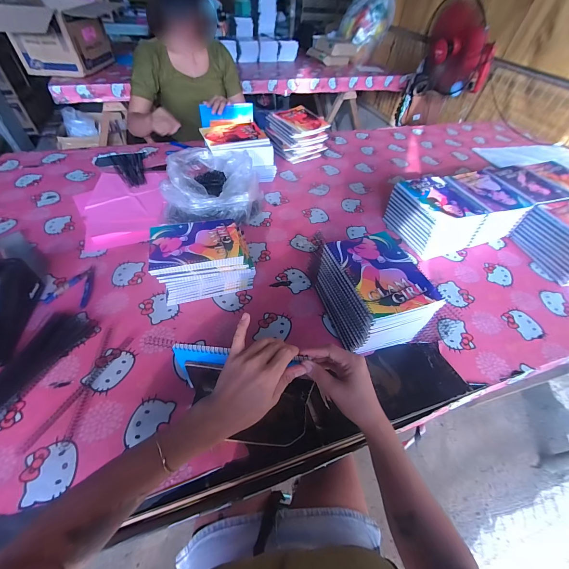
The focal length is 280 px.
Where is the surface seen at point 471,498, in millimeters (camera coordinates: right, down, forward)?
(824, 945, 1228)

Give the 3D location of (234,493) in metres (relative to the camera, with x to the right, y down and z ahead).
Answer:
(-0.080, 0.335, 0.447)

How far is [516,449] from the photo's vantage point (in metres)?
1.370

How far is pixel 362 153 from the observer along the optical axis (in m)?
1.251

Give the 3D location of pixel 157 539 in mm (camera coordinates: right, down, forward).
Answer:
(-472, 949, 1036)

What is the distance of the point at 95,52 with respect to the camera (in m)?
1.852

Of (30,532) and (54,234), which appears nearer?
(30,532)

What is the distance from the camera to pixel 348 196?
3.250ft

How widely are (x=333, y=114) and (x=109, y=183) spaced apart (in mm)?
2095

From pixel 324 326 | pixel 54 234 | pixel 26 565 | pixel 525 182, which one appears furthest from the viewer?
pixel 525 182

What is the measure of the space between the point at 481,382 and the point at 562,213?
23.07 inches

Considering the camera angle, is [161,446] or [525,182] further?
[525,182]

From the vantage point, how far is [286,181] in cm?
103.2

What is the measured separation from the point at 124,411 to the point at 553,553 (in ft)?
5.818

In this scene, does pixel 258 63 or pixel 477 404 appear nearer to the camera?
pixel 477 404

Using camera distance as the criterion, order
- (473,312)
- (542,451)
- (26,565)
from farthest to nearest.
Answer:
(542,451) > (473,312) > (26,565)

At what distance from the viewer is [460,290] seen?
0.728m

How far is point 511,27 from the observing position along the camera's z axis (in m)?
1.697

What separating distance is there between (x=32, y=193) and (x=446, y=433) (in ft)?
6.411

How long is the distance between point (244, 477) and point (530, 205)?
3.308 ft

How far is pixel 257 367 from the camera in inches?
13.72

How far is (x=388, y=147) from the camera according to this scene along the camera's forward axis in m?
1.310

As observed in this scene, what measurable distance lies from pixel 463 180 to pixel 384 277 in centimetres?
56.1
